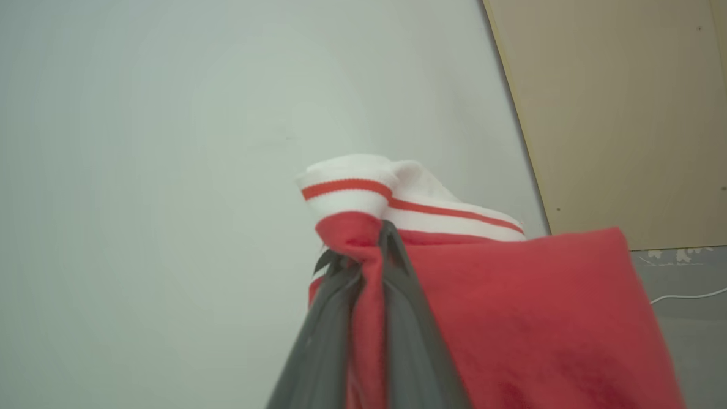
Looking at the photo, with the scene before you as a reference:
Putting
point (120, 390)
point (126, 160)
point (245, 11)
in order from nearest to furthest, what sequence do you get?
point (120, 390) → point (126, 160) → point (245, 11)

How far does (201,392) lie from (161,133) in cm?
33.7

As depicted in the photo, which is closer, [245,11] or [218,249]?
[218,249]

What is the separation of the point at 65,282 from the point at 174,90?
27.0cm

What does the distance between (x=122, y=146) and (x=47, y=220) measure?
114 millimetres

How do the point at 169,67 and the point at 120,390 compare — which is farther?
the point at 169,67

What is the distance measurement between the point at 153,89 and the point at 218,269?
0.25 metres

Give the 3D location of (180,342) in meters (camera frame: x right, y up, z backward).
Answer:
(-0.226, -0.170, -0.351)

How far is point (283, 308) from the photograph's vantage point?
44.7 cm

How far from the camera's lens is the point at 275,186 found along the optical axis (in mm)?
469

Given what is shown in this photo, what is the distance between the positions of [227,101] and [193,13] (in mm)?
134

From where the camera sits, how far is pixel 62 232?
0.998ft

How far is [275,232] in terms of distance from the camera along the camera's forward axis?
1.511ft

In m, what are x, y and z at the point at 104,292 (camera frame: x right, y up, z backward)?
(-0.288, -0.097, -0.315)

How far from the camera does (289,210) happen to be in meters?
0.48

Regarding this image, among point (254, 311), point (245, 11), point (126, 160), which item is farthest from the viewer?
point (245, 11)

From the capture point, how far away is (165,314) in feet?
1.14

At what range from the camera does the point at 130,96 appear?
37.6cm

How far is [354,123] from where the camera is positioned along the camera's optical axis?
579 millimetres

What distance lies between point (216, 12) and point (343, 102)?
0.787 ft

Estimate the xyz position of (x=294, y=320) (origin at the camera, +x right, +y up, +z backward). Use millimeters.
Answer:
(-108, -181, -454)

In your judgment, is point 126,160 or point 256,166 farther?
point 256,166

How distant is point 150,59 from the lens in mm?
394
